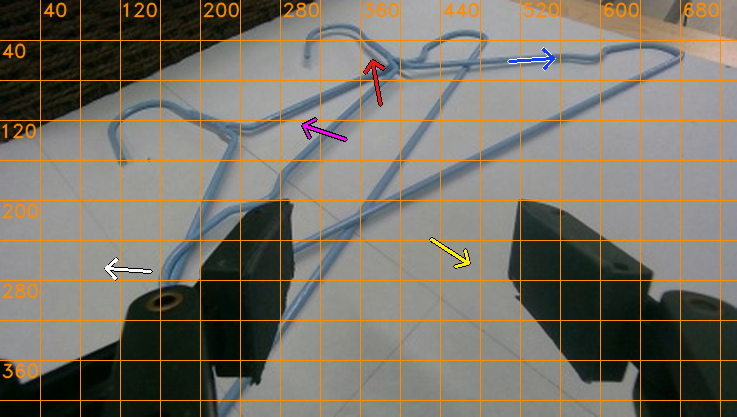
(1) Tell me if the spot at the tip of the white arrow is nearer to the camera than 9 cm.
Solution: no
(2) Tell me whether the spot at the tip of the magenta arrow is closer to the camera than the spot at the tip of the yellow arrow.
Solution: no
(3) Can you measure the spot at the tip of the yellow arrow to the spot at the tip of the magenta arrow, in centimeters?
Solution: 14.3 cm
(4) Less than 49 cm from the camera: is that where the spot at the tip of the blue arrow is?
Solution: yes
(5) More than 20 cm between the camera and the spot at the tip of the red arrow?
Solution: yes
